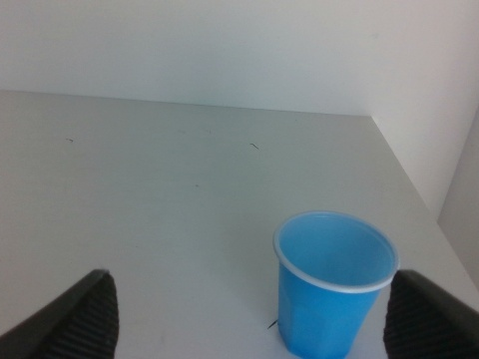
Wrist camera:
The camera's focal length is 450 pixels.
Query: How far must the jaws travel forward to reach the level of the cup? In mm, please.
Result: Roughly 164 mm.
Query: On which side, left or right, of the fingers is the cup?
Result: I'd say right.
